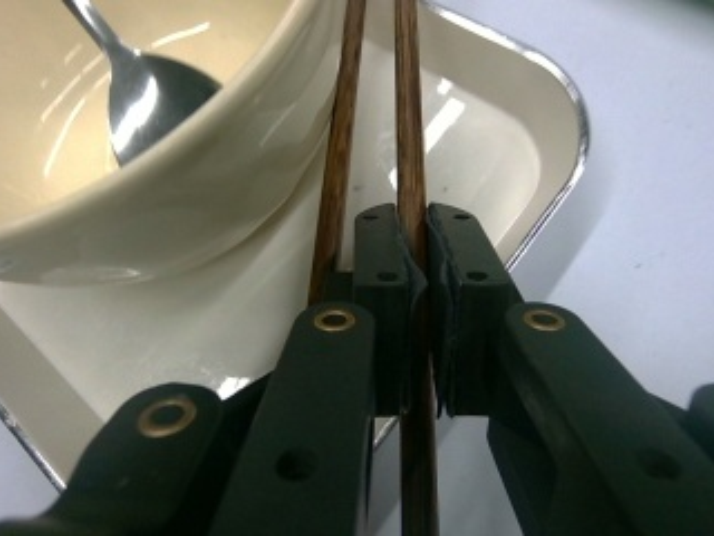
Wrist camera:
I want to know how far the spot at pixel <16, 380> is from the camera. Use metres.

0.138 m or so.

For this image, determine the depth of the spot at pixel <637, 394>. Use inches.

The spot at pixel <637, 394> sits about 2.3 in away.

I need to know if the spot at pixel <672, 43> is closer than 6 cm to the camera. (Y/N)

N

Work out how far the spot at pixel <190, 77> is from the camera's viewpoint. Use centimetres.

About 13.1 cm.

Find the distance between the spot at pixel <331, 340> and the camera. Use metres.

Close to 0.071 m.

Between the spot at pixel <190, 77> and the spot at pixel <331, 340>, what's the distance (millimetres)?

Best guess: 95 mm.

